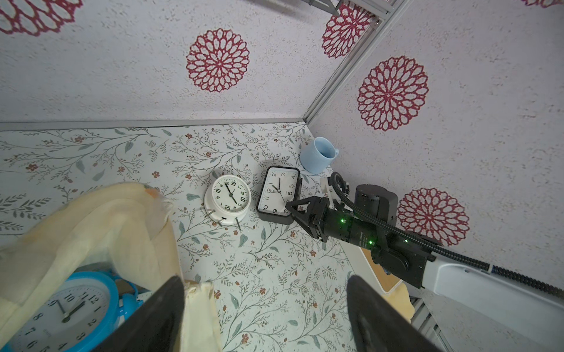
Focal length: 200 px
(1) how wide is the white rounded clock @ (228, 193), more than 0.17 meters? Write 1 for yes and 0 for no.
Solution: 0
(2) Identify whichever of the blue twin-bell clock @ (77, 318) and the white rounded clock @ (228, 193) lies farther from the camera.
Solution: The white rounded clock is further.
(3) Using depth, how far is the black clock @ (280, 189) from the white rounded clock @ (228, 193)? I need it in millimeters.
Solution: I'd say 153 millimeters.
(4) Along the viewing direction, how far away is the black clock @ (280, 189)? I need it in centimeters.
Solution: That's 55.0 centimeters.
